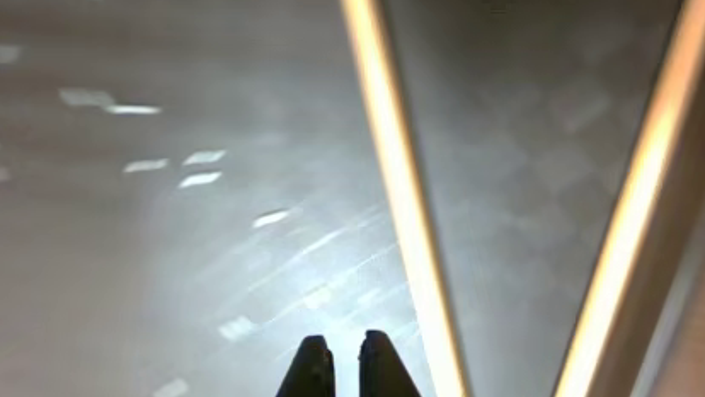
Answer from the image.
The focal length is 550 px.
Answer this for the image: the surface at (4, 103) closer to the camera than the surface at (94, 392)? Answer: yes
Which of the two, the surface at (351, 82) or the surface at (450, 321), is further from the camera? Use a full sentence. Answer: Comparing the surface at (450, 321) and the surface at (351, 82), the more distant object is the surface at (450, 321).
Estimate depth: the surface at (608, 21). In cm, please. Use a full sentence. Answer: The surface at (608, 21) is at a depth of 12.5 cm.
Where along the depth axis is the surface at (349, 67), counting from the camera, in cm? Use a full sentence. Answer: The surface at (349, 67) has a depth from the camera of 13.8 cm.
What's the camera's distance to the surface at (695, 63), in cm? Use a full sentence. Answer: The surface at (695, 63) appears at a camera distance of 12.4 cm.
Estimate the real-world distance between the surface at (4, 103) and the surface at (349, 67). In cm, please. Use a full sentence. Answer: A straight line from the surface at (4, 103) to the surface at (349, 67) would be 10.2 cm long.
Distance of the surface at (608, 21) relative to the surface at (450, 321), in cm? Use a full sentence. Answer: The estimated distance from the surface at (608, 21) to the surface at (450, 321) is 9.1 cm.
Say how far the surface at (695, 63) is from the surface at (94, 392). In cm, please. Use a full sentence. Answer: The direct distance between the surface at (695, 63) and the surface at (94, 392) works out to 21.1 cm.
